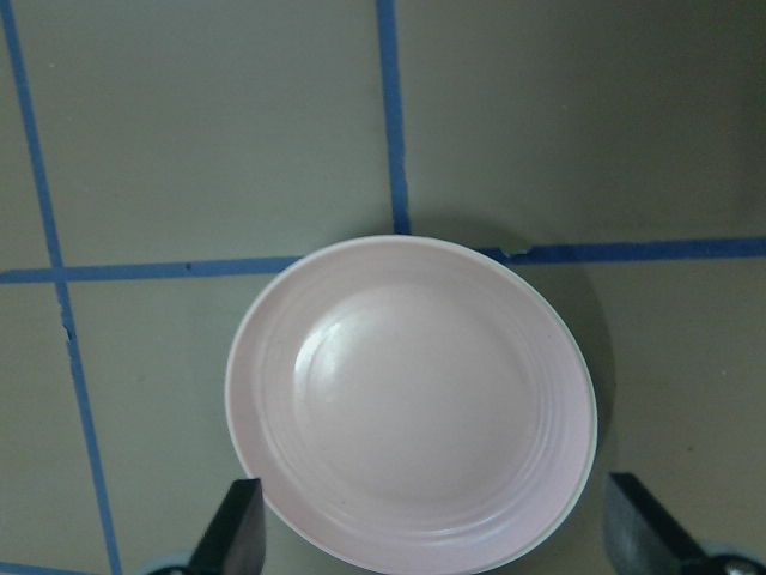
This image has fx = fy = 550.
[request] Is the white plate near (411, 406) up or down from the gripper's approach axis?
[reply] Down
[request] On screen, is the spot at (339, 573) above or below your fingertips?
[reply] Below
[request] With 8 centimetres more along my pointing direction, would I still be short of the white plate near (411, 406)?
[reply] Yes
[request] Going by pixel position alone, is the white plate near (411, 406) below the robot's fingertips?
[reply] No
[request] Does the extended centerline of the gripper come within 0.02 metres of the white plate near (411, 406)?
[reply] No
